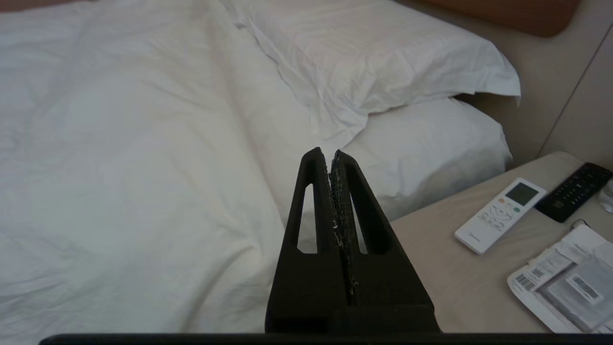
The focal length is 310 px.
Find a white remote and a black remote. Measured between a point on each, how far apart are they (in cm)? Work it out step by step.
White remote: pixel (501, 213), depth ≈ 52.7 cm
Black remote: pixel (573, 190), depth ≈ 55.5 cm
Offset in the image plane ≈ 15.3 cm
Depth offset = 55.5 - 52.7 = 2.8 cm
Distance = sqrt(offset in the image plane^2 + depth offset^2) = sqrt(15.3^2 + 2.8^2) = 15.6 cm
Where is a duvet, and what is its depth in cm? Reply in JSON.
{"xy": [120, 158], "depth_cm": 46.5}
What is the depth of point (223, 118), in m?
0.534
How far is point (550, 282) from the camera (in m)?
0.434
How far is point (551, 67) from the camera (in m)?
0.615
